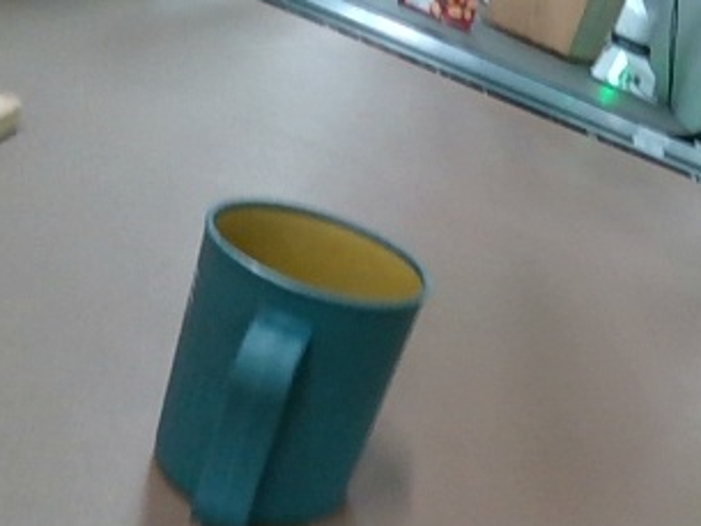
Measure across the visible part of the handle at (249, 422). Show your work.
True span ≈ 1.9 cm
Opposite edges: (221, 413), (278, 431)
Apparent span = √((278 − 221)² + (431 − 413)²) = 60 px
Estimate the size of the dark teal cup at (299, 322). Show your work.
True span ≈ 12.1 cm
Opposite edges: (252, 525), (325, 214)
Apparent span = √((325 − 252)² + (525 − 214)²) = 319 px
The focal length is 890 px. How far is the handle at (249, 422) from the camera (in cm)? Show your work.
Depth = focal length × true span / apparent span = 890 × 1.9 / 60 = 28.2 cm
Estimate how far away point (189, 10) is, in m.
1.168
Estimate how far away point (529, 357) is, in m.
0.561
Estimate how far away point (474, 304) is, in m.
0.608
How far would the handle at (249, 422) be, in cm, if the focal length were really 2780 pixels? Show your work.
Depth = focal length × true span / apparent span = 2780 × 1.9 / 60 = 88.0 cm
